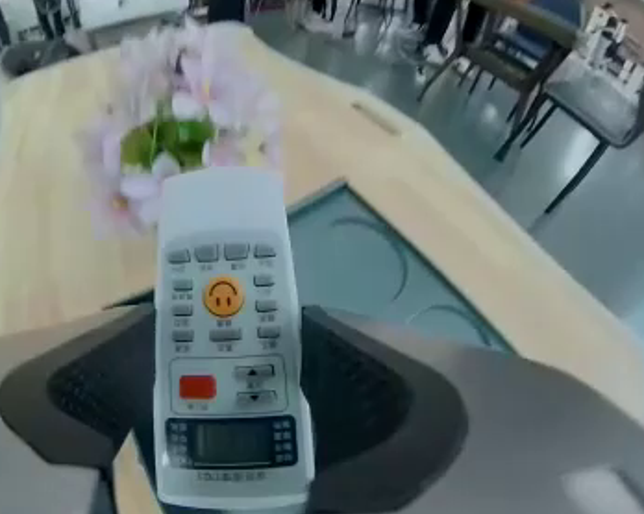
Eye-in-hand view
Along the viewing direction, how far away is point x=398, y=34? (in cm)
Somewhere near 206.7 centimetres.
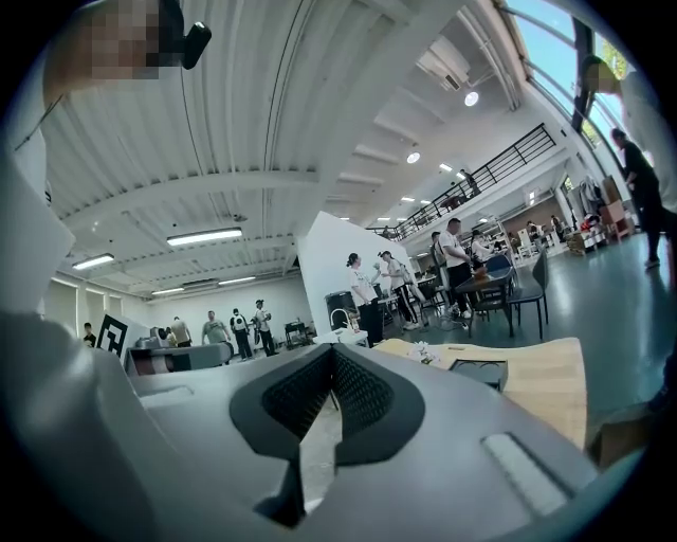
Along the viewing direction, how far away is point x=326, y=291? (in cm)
Somewhere near 342.2 centimetres.
